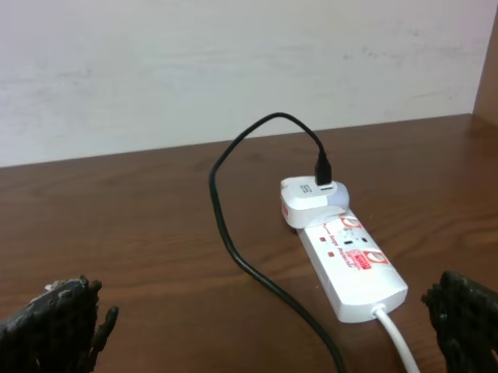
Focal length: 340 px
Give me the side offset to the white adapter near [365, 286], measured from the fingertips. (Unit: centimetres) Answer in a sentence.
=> The TCP must translate sideways to align with the white adapter near [365, 286], by 9.1 cm to the right.
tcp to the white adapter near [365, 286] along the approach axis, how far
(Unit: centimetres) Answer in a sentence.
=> Counting only the direction the gripper points, the white adapter near [365, 286] is ahead of the jaw tips by 15.2 cm.
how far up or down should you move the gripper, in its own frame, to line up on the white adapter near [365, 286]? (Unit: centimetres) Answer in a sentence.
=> In the gripper's own frame, the vertical correction needed to align with the white adapter near [365, 286] is 12.4 cm down.
